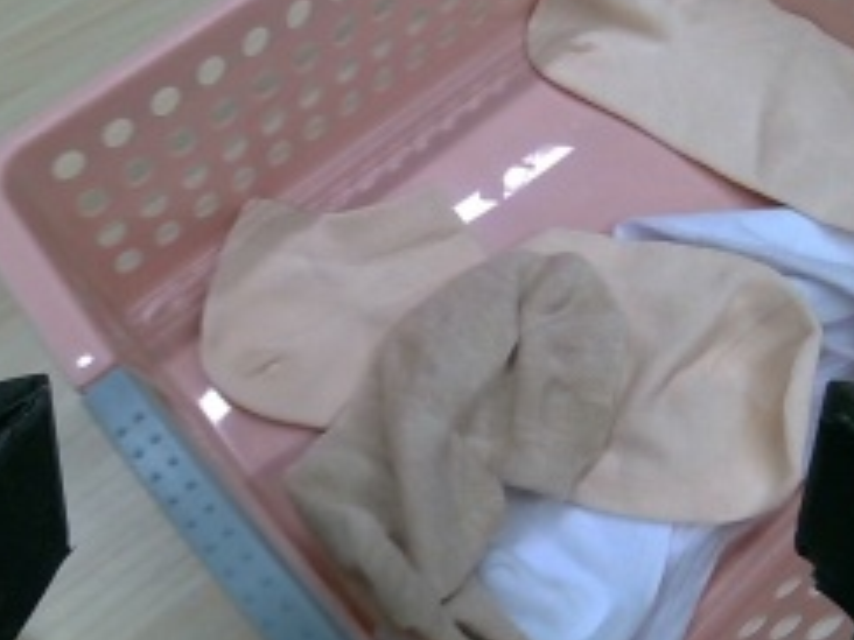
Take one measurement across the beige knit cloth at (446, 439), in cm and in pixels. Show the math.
True size ~ 6.8 cm
Endpoints: (347, 408), (574, 480)
Size in the image = sqrt((574 - 347)**2 + (480 - 408)**2) = 238 px
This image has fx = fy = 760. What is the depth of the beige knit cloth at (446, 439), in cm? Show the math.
Distance = focal length * true size / size in the image = 760 * 6.8 / 238 = 21.7 cm
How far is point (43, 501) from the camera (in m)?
0.085
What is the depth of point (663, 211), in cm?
26.1
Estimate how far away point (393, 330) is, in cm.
23.1
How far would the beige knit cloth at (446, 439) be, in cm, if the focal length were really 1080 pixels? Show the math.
Distance = focal length * true size / size in the image = 1080 * 6.8 / 238 = 30.9 cm
